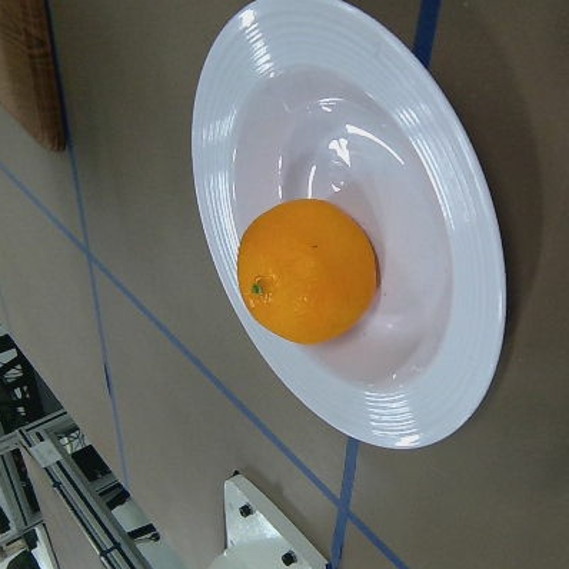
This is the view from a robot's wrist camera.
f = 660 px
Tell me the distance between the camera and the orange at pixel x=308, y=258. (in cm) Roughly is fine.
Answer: ~31 cm.
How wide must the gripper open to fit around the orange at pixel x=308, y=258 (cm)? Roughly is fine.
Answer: ~7 cm.
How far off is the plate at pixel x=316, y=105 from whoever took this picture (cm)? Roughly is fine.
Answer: ~31 cm.
